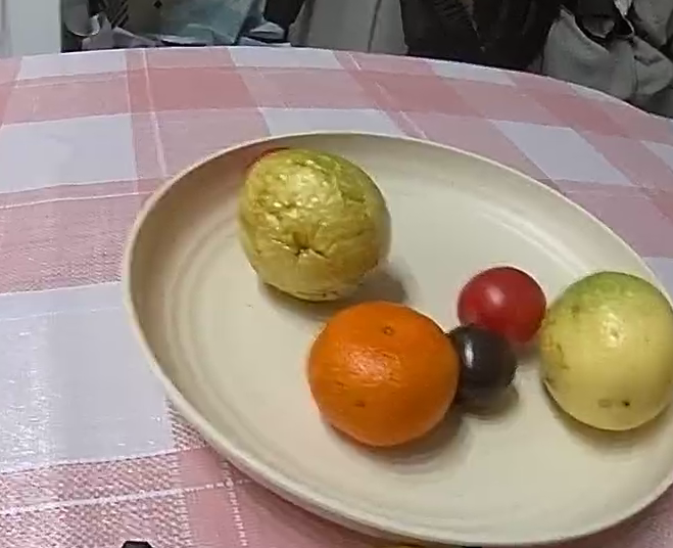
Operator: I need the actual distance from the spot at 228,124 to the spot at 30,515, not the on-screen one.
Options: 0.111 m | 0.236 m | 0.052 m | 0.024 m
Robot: 0.236 m
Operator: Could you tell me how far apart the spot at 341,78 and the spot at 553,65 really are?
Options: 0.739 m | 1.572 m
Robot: 0.739 m
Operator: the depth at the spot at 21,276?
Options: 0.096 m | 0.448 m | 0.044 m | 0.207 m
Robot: 0.207 m
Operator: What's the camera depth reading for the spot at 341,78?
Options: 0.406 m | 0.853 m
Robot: 0.406 m
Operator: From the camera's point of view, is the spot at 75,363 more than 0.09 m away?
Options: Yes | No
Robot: Yes
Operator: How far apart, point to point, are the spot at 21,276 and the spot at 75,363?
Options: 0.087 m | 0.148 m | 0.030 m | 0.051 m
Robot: 0.051 m
